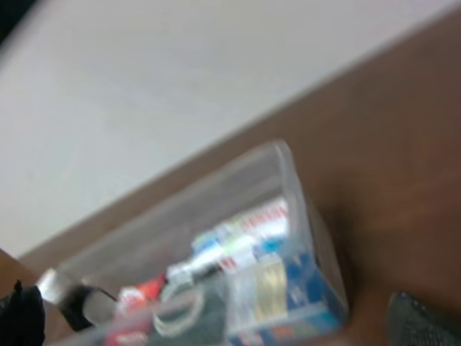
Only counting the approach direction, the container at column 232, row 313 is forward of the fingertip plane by 14.1 centimeters.
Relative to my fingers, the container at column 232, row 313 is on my right.
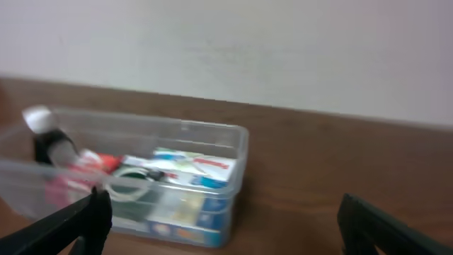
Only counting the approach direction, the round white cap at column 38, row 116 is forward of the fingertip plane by 21.0 centimeters.
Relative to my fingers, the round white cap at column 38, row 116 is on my left.
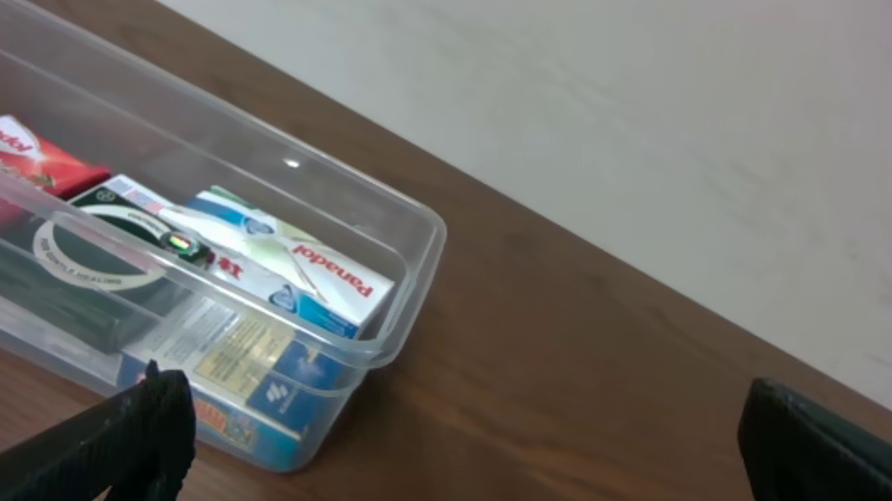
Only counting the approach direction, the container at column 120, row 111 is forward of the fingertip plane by 25.1 centimeters.
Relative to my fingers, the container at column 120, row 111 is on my left.
